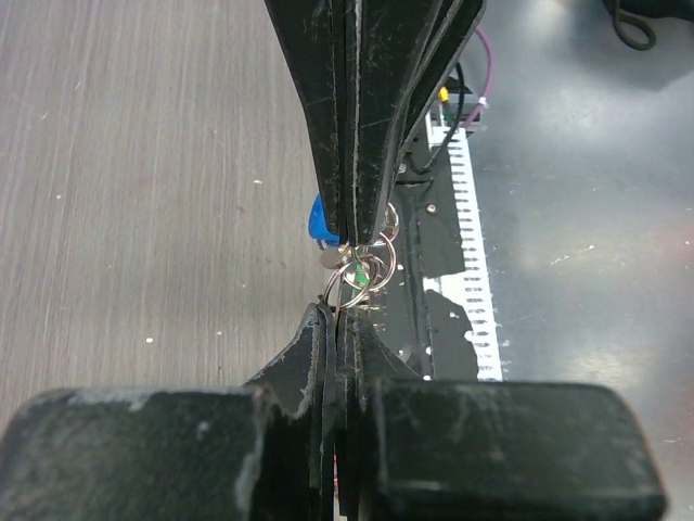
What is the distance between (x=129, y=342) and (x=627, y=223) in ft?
1.734

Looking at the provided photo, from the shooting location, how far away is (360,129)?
0.095 metres

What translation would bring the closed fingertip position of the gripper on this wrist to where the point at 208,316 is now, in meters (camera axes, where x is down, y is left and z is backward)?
(0.032, 0.126, -0.246)

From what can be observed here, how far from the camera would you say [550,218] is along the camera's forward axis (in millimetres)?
461

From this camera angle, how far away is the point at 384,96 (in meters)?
0.089

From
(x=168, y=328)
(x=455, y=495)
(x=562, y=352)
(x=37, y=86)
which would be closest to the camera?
(x=455, y=495)

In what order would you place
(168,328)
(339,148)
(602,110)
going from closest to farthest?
(339,148)
(168,328)
(602,110)

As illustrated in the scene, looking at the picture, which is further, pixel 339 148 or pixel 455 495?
pixel 339 148

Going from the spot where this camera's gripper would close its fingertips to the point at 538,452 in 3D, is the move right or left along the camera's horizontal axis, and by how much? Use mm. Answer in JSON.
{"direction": "right", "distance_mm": 17}

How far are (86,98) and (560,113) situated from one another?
1.754 feet

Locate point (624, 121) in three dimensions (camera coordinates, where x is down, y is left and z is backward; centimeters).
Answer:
(-17.2, -33.5, -51.1)

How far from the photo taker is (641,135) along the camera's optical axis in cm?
50.8

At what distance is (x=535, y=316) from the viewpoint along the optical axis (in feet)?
1.401

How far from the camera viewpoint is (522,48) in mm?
528

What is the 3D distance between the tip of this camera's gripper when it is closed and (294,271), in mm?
271

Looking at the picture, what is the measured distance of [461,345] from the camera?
1.340 ft

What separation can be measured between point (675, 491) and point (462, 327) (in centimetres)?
39.7

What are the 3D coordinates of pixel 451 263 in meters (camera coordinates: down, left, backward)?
(0.000, -0.105, -0.433)

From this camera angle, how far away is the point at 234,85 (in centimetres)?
47.2

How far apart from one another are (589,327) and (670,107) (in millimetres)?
317

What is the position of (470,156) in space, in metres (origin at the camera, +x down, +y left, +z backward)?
(-0.118, -0.136, -0.475)

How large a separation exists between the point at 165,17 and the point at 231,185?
23.0cm

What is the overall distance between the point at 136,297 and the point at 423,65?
366 mm

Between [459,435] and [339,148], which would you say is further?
[339,148]

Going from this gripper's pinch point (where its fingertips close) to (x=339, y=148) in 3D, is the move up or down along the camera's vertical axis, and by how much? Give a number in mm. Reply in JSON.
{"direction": "up", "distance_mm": 46}

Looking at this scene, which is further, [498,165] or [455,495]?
[498,165]

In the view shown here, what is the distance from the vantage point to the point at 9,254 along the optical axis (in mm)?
392
